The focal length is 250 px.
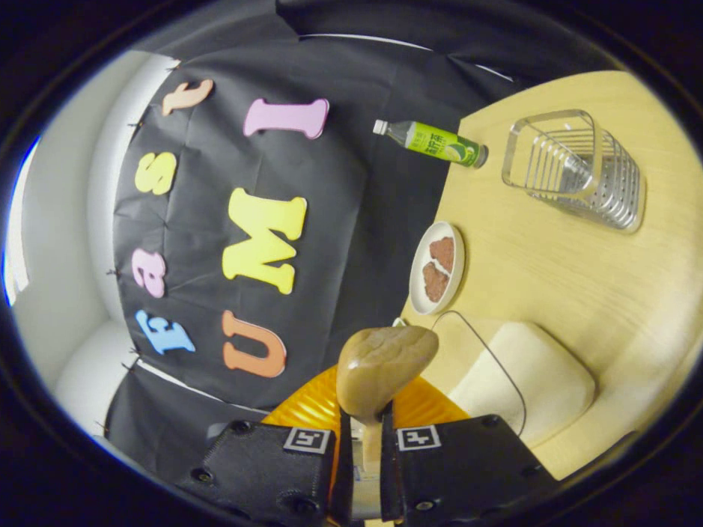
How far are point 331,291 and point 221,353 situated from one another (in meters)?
0.606

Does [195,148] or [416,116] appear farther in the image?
[195,148]

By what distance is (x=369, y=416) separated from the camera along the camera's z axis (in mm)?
80

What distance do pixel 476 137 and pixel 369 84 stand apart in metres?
0.428

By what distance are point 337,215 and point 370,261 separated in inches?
7.53

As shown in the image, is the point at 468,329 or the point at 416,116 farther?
the point at 416,116

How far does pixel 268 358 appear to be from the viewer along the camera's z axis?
33.52 inches

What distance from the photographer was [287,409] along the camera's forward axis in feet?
0.263

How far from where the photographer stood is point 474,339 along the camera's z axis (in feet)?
0.988

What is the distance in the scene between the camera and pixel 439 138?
0.328 meters

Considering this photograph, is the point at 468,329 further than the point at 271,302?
No

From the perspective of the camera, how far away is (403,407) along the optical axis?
0.081 meters

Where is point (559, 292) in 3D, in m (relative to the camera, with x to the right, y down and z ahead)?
(0.206, 0.032, 0.170)

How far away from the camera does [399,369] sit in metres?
0.072

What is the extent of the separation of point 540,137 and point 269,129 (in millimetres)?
742

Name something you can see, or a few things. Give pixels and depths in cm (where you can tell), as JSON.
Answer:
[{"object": "rice container", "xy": [525, 373]}, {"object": "wooden spoon", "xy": [383, 362], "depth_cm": 7.2}]

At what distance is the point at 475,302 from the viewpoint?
0.327 meters

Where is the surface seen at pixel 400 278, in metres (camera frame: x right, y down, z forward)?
(0.156, 0.056, 0.761)
